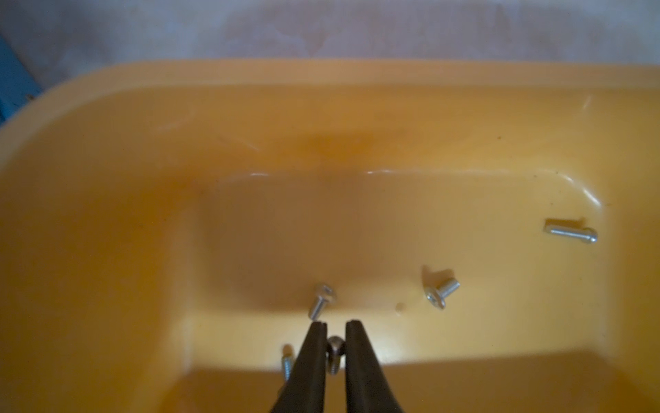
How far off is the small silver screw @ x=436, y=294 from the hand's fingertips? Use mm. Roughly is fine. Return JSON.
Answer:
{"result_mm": 57}
